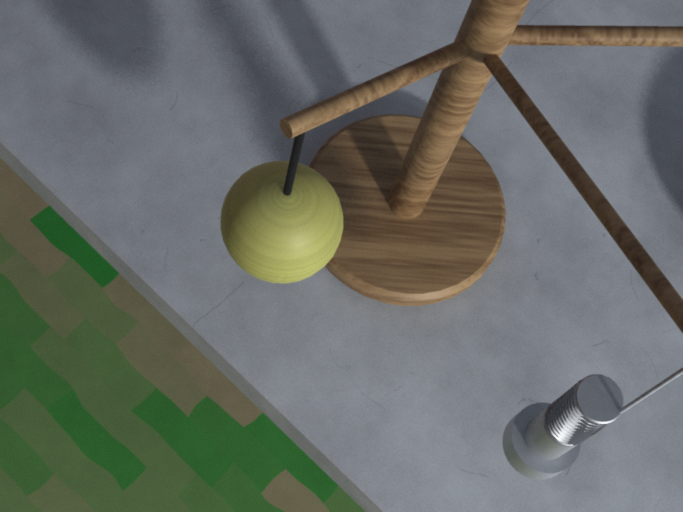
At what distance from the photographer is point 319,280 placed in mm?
582

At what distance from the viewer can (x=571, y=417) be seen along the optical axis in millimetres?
407

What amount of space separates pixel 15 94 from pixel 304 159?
16.8 centimetres

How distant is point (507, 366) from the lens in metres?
0.578

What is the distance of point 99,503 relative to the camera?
4.317ft

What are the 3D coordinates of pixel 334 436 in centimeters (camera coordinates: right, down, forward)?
(-0.4, 9.4, 54.9)

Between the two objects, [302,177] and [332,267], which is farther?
[332,267]

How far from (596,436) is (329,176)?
0.667 ft

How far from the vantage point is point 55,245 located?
1.440m

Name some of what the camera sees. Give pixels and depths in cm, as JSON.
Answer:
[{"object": "ball", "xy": [281, 222], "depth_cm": 46.1}]

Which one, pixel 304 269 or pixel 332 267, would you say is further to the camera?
pixel 332 267

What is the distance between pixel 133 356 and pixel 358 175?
2.847 ft

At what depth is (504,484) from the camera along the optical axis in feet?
1.811

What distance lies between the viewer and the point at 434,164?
0.530m

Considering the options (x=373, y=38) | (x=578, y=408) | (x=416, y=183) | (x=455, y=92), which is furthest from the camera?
(x=373, y=38)

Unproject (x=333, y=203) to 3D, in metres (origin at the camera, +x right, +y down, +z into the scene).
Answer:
(-0.004, -0.024, 0.476)

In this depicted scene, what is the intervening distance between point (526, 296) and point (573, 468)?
0.098m

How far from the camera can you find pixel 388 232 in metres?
0.584
